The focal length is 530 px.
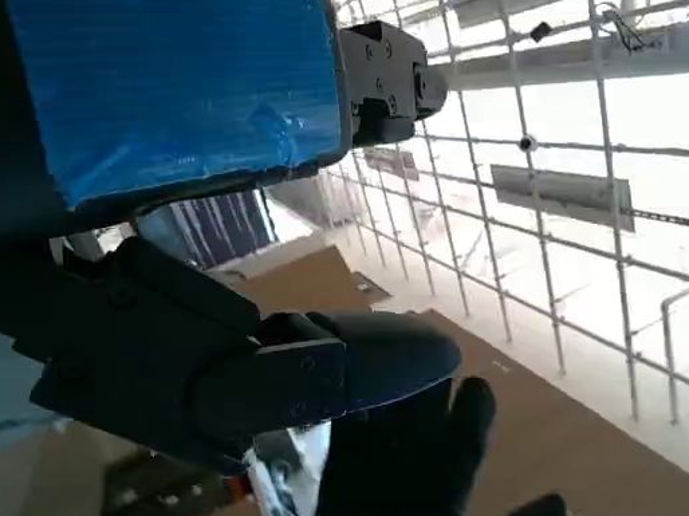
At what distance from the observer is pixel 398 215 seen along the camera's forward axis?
4.54 metres

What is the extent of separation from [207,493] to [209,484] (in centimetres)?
5.3

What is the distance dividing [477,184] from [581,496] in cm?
200.0

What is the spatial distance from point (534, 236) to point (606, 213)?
59.1 cm

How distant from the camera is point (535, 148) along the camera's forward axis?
9.303 feet

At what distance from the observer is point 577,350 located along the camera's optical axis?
3.02 meters

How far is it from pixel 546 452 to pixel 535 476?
0.14 m

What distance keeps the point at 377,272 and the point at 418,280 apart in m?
0.42

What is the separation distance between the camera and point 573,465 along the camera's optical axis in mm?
2076

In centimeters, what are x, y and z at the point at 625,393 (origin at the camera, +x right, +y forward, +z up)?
(143.3, 265.4, -69.1)

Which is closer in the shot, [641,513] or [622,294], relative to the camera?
[641,513]

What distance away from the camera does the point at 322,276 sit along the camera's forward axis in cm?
329.8

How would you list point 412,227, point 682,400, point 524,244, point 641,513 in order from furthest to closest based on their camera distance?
point 412,227 → point 524,244 → point 682,400 → point 641,513

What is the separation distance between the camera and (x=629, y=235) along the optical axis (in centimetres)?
258.3

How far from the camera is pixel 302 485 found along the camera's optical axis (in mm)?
2454

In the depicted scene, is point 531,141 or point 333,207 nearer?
point 531,141

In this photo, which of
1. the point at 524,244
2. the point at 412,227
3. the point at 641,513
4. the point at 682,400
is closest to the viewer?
the point at 641,513

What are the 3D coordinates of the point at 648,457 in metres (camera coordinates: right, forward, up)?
(1.186, 2.028, -0.780)

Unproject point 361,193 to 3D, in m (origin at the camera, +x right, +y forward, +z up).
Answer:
(0.155, 4.842, 0.593)

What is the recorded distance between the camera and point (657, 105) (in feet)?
7.07

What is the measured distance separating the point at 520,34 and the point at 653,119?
2.533ft

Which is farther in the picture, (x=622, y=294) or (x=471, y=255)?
(x=471, y=255)

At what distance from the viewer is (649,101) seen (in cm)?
217.5
